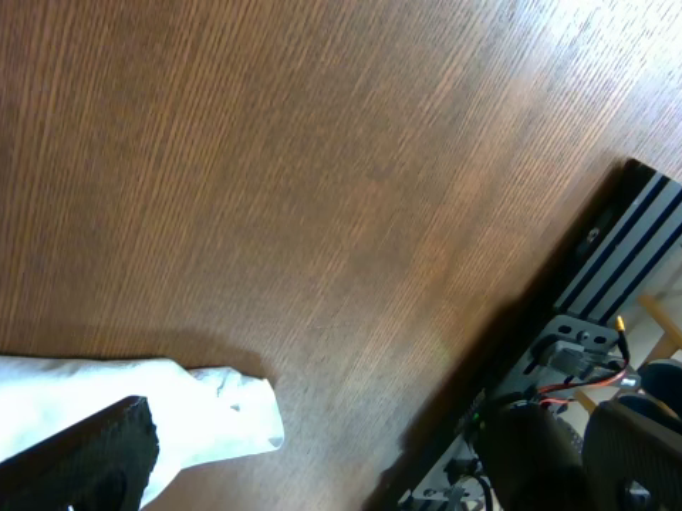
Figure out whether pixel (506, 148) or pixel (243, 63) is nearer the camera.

pixel (243, 63)

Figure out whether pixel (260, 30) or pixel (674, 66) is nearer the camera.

pixel (260, 30)

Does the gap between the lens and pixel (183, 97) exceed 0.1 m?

yes

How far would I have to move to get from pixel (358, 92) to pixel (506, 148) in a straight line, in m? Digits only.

0.090

